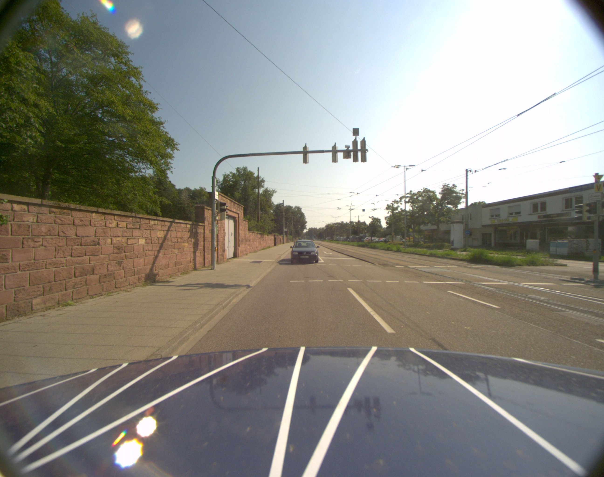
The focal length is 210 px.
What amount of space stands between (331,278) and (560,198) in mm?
31870

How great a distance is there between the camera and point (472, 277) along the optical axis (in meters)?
9.32

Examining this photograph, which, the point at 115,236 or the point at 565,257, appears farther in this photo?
the point at 565,257

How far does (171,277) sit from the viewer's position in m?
7.70

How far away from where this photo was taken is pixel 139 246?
6227 mm

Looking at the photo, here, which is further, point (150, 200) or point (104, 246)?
point (150, 200)

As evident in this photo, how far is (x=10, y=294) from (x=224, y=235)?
361 inches

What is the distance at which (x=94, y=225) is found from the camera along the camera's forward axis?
4.88 metres

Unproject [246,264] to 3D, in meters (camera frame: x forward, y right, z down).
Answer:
(12.75, -3.39, 1.40)

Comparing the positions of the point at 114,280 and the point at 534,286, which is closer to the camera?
the point at 114,280

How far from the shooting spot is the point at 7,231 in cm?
345

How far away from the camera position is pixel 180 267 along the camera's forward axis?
8231 mm

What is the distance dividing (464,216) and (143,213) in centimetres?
4606

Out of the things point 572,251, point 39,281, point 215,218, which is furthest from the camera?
point 572,251

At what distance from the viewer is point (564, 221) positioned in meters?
22.9

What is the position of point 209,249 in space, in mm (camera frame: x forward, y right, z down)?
(10632, -4714, 421)

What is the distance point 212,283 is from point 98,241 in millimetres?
3466

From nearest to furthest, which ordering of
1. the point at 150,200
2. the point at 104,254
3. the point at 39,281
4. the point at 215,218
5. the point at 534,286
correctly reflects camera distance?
the point at 39,281 < the point at 104,254 < the point at 534,286 < the point at 215,218 < the point at 150,200

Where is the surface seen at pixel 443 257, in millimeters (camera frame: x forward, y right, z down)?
(16865, 11188, 1322)

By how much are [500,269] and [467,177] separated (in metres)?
21.9

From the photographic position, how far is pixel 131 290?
5902mm

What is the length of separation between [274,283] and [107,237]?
193 inches

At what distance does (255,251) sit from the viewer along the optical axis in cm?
2095
